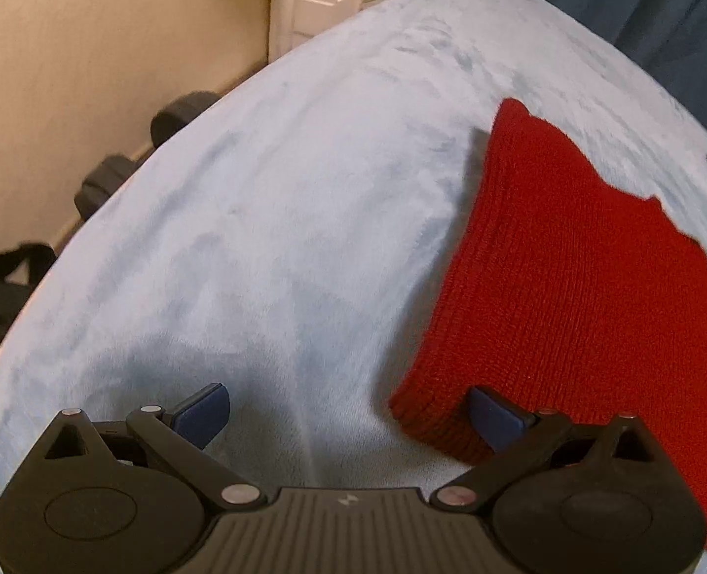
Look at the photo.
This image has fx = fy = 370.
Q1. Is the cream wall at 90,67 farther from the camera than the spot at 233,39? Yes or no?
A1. no

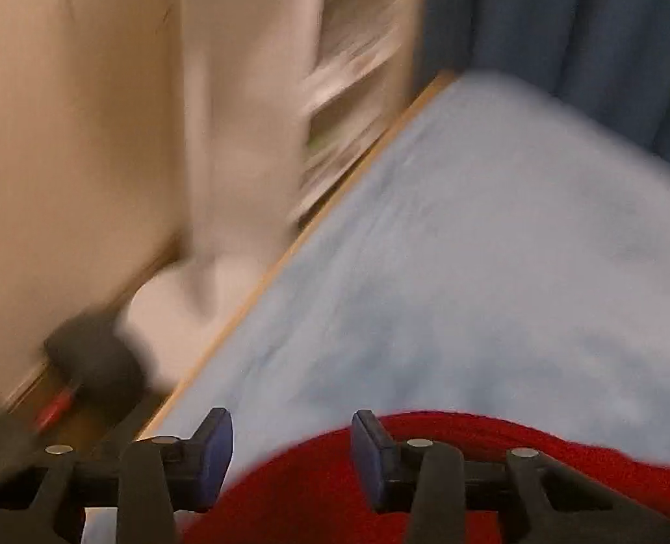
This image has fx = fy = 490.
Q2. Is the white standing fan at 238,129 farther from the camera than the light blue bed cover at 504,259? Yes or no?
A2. yes

